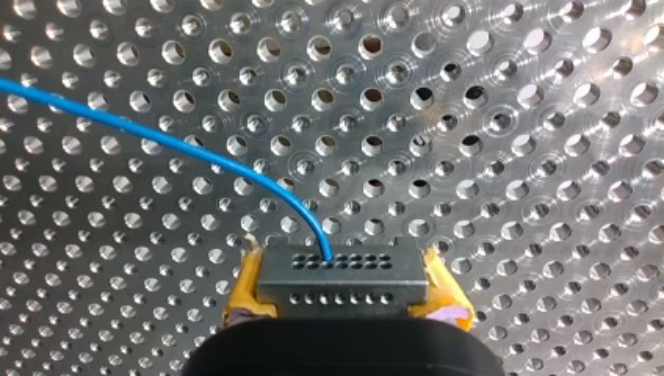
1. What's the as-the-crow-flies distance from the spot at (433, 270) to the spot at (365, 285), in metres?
About 0.023 m.
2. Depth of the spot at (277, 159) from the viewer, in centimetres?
About 20.9 cm.
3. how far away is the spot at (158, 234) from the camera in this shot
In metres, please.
About 0.244 m.
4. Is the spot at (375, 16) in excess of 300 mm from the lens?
No.
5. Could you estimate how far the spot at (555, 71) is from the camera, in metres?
About 0.176 m.
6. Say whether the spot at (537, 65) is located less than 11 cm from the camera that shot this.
No.
